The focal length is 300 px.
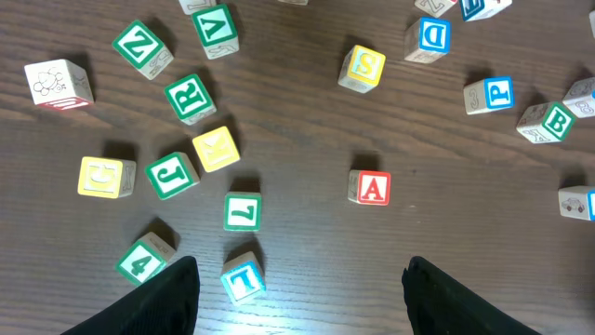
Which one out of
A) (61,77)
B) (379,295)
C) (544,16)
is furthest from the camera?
(544,16)

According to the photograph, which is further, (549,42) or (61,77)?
(549,42)

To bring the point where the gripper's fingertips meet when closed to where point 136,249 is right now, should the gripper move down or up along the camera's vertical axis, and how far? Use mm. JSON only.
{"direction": "down", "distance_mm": 32}

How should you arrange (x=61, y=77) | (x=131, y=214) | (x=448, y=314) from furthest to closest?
(x=131, y=214) → (x=61, y=77) → (x=448, y=314)

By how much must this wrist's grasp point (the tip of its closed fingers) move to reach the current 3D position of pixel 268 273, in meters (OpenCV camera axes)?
(-0.029, 0.065, 0.189)

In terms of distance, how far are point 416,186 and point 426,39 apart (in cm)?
14.0

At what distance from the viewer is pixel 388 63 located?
30.0 centimetres

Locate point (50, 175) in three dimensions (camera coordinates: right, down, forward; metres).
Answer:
(-0.213, 0.006, 0.256)

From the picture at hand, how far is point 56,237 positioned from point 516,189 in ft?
1.48

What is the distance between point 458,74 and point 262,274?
28.1 centimetres

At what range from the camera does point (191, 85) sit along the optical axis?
0.24 m

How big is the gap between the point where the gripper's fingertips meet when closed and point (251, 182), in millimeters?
192

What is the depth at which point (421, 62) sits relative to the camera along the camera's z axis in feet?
1.00

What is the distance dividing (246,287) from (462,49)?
31.5 centimetres

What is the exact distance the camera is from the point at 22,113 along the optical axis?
0.829ft

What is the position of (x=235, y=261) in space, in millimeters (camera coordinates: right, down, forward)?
(-57, 83, 269)

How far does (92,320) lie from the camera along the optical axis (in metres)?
0.06

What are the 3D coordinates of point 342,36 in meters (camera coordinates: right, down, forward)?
(0.042, -0.128, 0.293)

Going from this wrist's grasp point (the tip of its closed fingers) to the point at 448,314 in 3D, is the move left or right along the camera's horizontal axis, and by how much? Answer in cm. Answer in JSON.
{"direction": "right", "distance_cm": 3.3}

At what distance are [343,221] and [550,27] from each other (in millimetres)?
313

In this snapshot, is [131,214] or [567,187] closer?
[131,214]

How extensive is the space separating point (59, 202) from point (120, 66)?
12.9 cm

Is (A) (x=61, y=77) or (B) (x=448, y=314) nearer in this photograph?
(B) (x=448, y=314)

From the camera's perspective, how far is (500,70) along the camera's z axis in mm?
319

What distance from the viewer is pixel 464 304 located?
6.4 centimetres

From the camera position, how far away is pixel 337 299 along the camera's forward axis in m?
0.29

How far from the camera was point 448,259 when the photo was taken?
12.30 inches
